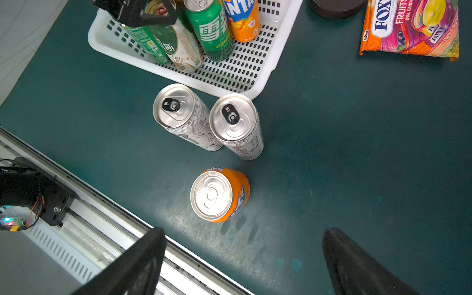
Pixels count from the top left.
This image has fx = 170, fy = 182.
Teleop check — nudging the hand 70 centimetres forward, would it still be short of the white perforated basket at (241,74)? no
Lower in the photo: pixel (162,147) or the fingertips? the fingertips
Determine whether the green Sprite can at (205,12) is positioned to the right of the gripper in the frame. no
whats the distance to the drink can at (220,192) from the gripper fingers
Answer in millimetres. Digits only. 110
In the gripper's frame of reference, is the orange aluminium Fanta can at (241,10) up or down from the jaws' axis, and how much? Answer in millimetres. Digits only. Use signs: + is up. 155
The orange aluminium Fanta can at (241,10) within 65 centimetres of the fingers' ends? yes
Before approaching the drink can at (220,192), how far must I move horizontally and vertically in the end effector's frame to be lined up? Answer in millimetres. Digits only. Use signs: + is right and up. [-26, -51]
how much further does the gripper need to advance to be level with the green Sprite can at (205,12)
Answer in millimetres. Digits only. 264
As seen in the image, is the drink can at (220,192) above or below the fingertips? above
